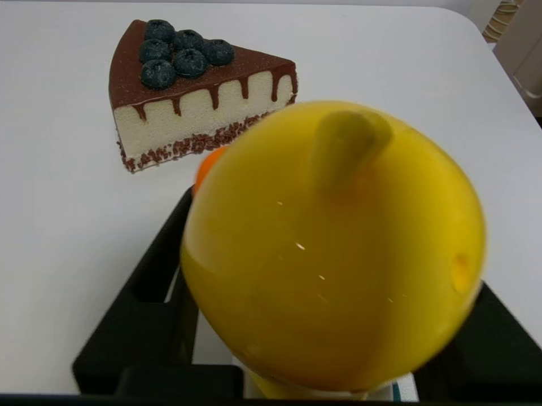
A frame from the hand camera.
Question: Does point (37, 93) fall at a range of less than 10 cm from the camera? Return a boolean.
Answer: False

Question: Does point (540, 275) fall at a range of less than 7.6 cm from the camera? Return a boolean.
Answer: False

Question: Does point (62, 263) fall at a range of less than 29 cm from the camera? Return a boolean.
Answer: True

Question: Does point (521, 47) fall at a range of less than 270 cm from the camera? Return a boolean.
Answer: True

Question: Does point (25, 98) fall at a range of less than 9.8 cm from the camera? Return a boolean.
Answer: False

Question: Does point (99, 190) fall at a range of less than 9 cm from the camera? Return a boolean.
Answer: False

